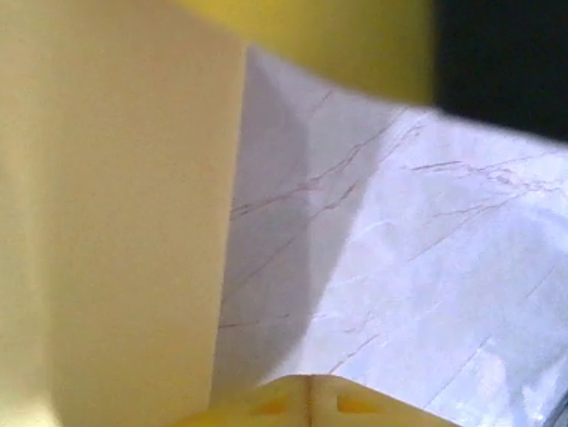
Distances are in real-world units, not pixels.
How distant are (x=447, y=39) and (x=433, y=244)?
9.9 cm

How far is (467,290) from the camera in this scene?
142 millimetres

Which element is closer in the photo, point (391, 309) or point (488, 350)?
point (391, 309)

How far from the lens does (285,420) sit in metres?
0.08

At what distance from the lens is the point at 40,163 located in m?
0.06

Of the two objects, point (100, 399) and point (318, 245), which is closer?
point (100, 399)

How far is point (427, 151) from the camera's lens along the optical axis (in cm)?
10.7

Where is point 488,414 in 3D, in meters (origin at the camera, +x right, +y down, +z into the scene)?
(0.065, 0.064, 0.187)

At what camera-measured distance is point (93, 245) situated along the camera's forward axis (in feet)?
0.21

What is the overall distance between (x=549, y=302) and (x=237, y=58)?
0.550 ft

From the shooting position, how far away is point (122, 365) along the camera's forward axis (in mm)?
71

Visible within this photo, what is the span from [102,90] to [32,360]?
0.03 m

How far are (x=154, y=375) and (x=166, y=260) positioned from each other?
15 mm

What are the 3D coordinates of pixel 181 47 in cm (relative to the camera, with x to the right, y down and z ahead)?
(-1.1, -1.8, 6.3)

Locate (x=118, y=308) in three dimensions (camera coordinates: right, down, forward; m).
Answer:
(-0.019, 0.011, 0.068)

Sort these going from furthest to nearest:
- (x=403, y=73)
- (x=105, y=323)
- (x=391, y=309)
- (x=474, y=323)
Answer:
(x=474, y=323), (x=391, y=309), (x=105, y=323), (x=403, y=73)

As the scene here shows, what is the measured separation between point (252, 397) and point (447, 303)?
6.8 cm

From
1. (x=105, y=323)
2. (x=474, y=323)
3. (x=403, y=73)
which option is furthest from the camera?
(x=474, y=323)

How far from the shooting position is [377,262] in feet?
0.35

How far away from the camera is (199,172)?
0.07 meters

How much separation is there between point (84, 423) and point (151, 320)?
0.045ft

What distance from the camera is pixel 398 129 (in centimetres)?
9.8

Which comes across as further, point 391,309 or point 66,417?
point 391,309
